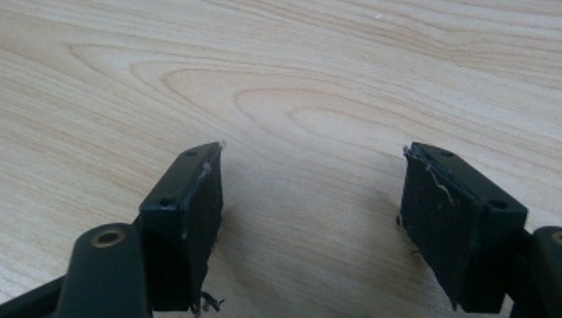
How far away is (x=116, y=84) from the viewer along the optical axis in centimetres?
13.8

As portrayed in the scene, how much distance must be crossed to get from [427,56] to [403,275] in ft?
0.284

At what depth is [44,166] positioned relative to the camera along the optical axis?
11.9 centimetres

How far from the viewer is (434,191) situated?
0.260 ft

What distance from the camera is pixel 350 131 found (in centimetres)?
12.6

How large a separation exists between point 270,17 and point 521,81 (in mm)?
101

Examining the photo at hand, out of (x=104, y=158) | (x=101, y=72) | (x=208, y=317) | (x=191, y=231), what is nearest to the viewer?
(x=191, y=231)

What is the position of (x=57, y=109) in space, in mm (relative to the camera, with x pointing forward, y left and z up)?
(132, 82, 18)

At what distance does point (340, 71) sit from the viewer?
0.140 metres

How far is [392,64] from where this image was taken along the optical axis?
5.54 inches

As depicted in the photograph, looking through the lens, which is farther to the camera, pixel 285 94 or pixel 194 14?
pixel 194 14

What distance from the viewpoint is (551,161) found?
119 millimetres

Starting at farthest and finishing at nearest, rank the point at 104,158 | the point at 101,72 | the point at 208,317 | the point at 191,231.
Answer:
1. the point at 101,72
2. the point at 104,158
3. the point at 208,317
4. the point at 191,231

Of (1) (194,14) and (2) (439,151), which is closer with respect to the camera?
(2) (439,151)

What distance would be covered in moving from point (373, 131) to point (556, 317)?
81mm

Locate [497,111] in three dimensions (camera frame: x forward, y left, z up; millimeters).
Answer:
(129, -77, 17)

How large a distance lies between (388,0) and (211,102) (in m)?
0.092

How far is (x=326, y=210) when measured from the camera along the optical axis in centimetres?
11.2

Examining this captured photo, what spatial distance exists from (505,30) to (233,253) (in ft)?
0.458

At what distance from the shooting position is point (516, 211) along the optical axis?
65 mm

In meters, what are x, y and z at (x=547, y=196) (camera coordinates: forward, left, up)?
(0.113, -0.083, -0.012)

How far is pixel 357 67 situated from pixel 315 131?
0.034 metres

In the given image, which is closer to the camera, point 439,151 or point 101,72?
point 439,151
